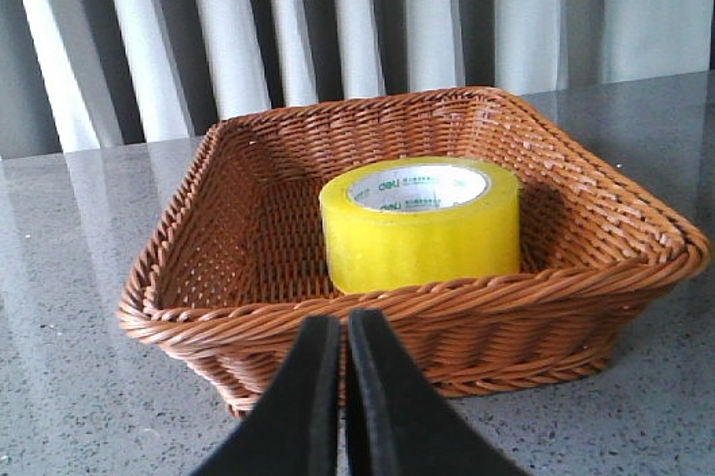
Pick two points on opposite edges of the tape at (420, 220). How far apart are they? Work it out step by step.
Actual span ≈ 10.3 cm
Opposite edges: (325, 233), (517, 209)
Span in the image = √((517 − 325)² + (233 − 209)²) = 193 px
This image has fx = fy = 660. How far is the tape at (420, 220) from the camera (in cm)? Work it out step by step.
Depth = focal length × actual span / span in the image = 660 × 10.3 / 193 = 35.2 cm
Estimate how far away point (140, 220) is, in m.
0.542
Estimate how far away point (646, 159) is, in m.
0.526
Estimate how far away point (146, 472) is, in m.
0.271
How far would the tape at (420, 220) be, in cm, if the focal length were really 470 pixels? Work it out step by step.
Depth = focal length × actual span / span in the image = 470 × 10.3 / 193 = 25.1 cm
